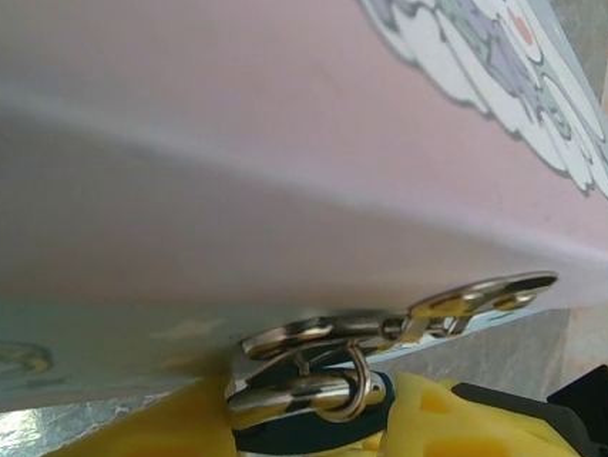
- does the surface at (439, 403) sit closer to the lens than the surface at (395, 238) does
[a] No
[b] Yes
- a
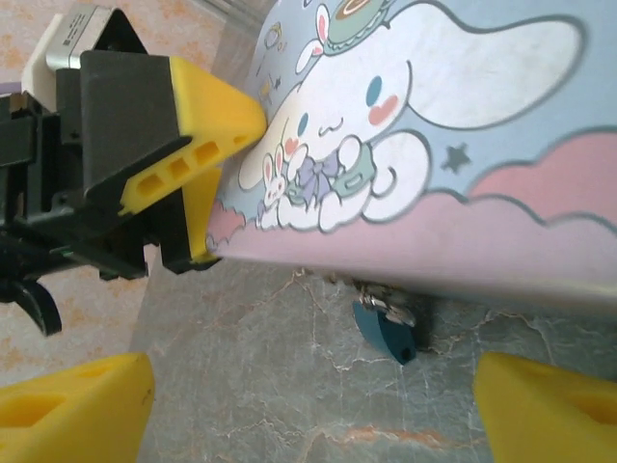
- does the surface at (474, 150) sit closer to the lens than the surface at (428, 347) does
[a] Yes
[b] No
- a
